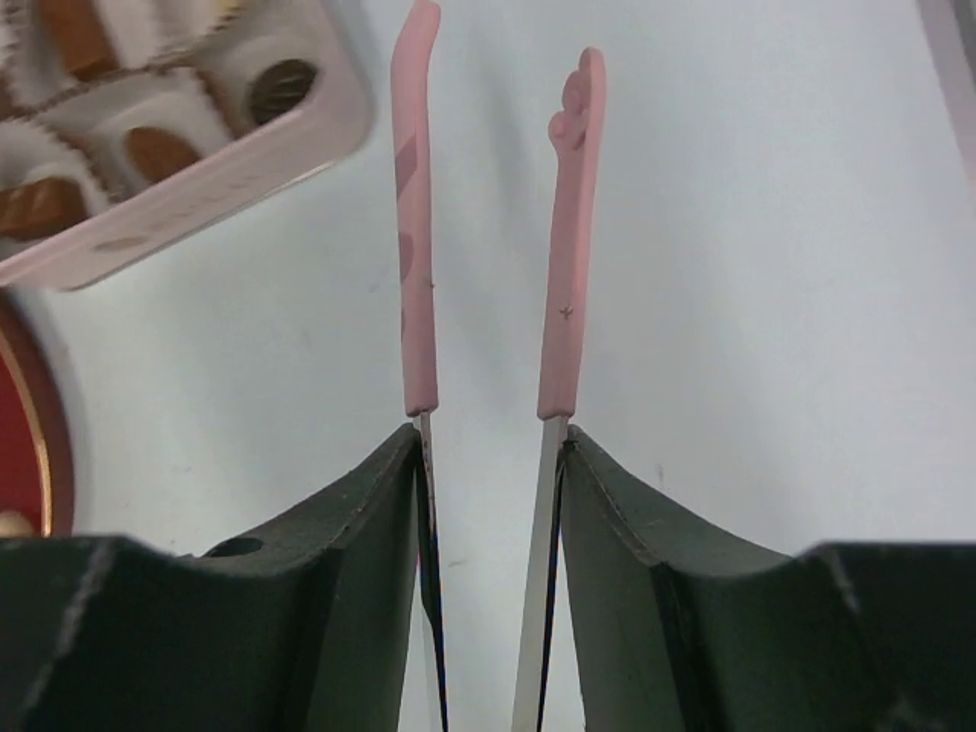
Query: Is the gripper lined up with the pink tin @ (313,136) to within 0.03 m?
A) No
B) Yes
Result: A
Query: In the direction the gripper is pointing, how far off is the pink tin @ (313,136)?
A) 0.071 m
B) 0.132 m
Result: B
Query: Sideways adjustment for the red plate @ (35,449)?
A) left: 0.220 m
B) right: 0.220 m
Result: A
Query: Tell me the distance between the camera and the red plate.
A) 0.284 m
B) 2.111 m
C) 0.555 m
D) 1.082 m
Result: A
